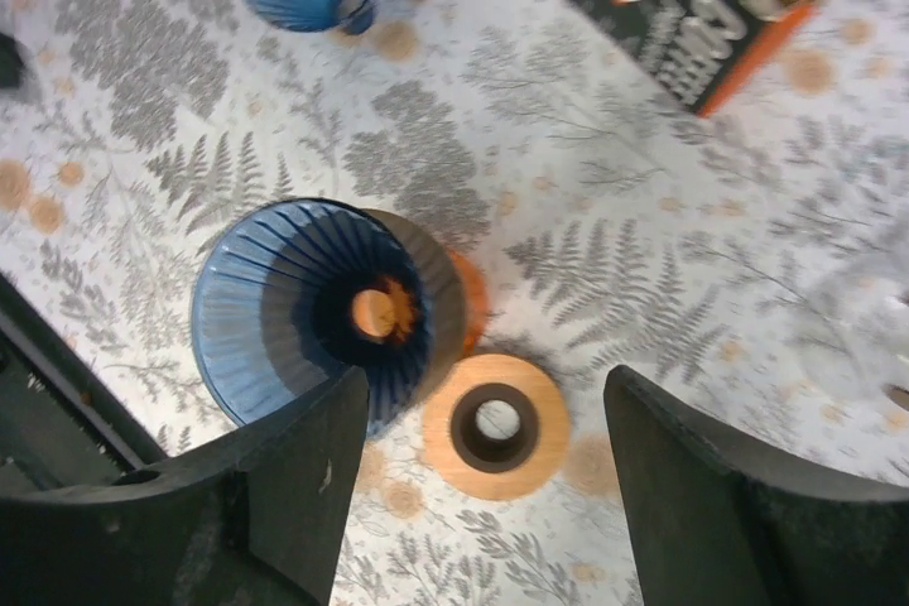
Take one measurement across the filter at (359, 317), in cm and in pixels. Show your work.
Real span ≈ 11.0 cm
Edge pixels: (193, 303), (465, 327)
Apparent span = √((465 - 193)² + (327 - 303)²) = 273 px
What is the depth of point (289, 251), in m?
0.23
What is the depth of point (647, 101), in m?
0.37
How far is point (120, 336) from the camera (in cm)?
42.6
